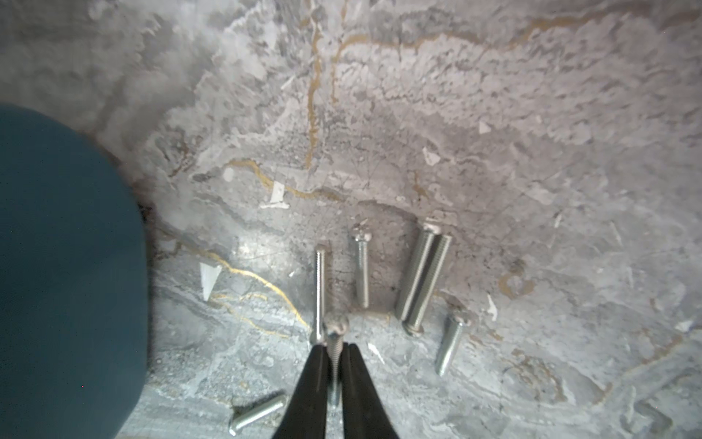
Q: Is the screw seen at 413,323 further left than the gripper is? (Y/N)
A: N
